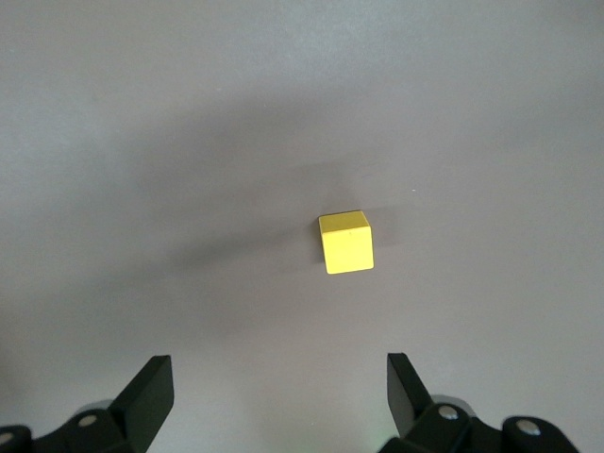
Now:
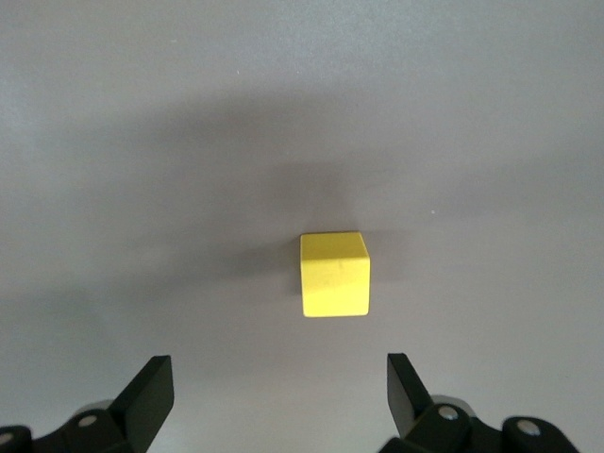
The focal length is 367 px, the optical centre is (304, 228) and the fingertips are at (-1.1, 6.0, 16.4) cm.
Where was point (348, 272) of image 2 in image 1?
[356, 237]
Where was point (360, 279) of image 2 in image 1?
[365, 242]
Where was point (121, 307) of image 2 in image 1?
[185, 282]
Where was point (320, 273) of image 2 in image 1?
[336, 240]
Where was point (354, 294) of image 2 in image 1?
[362, 253]
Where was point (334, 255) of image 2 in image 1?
[344, 227]
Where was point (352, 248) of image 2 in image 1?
[357, 221]
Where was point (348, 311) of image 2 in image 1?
[359, 267]
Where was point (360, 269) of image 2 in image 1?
[365, 234]
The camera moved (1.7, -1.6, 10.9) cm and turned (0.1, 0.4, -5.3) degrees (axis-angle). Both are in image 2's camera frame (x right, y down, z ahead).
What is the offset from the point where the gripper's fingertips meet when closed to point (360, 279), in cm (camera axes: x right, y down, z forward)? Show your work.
Match in image 1: (365, 242)
Lens distortion: small
Without the rotation = (365, 242) rotated by (-0.1, -0.4, 5.3) degrees = (361, 248)
Parallax in y = 248 - 279 = -31 px
Pixels from centre = 248 - 228 = 20 px
Depth = (focal length · move down - pixels from centre · move ahead) / parallax = (367 · (-1.6) - 20 · 10.9) / (-31) = (-587.2 - 218) / (-31) = -805.2 / (-31) = 26.0 cm
Right of the camera = (x - centre x) · depth / focal length = (360 - 304) · 26.0 / 367 = 4.0 cm
Down from the camera = (y - centre y) · depth / focal length = (279 - 228) · 26.0 / 367 = 3.6 cm
Offset = (right, down, depth) - fingertips = (4.0, 3.6, 26.0) - (-1.1, 6.0, 16.4) = (5.1, -2.4, 9.6) cm
Would the fingertips close on that exact spot? no
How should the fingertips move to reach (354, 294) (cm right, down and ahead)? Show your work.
Match in image 1: (362, 253)
Lens distortion: small
Without the rotation = (362, 253) rotated by (-0.1, -0.4, 5.3) degrees = (357, 259)
Parallax in y = 259 - 294 = -35 px
Pixels from centre = 259 - 228 = 31 px
Depth = (focal length · move down - pixels from centre · move ahead) / parallax = (367 · (-1.6) - 31 · 10.9) / (-35) = (-587.2 - 337.9) / (-35) = -925.1 / (-35) = 26.4 cm
Right of the camera = (x - centre x) · depth / focal length = (354 - 304) · 26.4 / 367 = 3.6 cm
Down from the camera = (y - centre y) · depth / focal length = (294 - 228) · 26.4 / 367 = 4.7 cm
Offset = (right, down, depth) - fingertips = (3.6, 4.7, 26.4) - (-1.1, 6.0, 16.4) = (4.7, -1.3, 10.0) cm
Would the fingertips close on that exact spot? no
